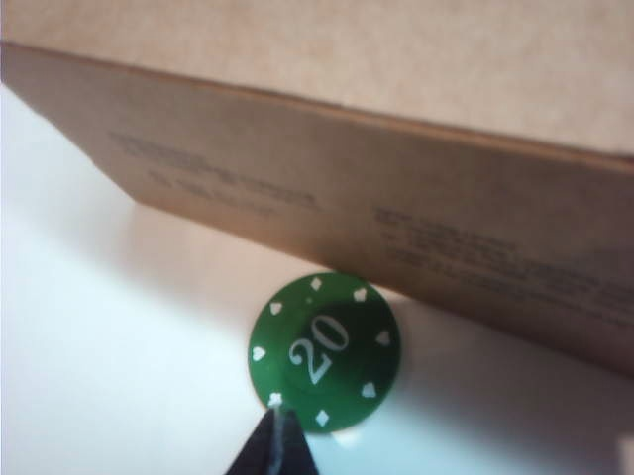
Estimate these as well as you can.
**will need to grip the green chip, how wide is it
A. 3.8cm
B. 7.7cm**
A. 3.8cm

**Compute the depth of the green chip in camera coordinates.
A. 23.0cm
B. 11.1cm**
B. 11.1cm

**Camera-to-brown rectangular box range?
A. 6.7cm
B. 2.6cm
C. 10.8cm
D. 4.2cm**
A. 6.7cm

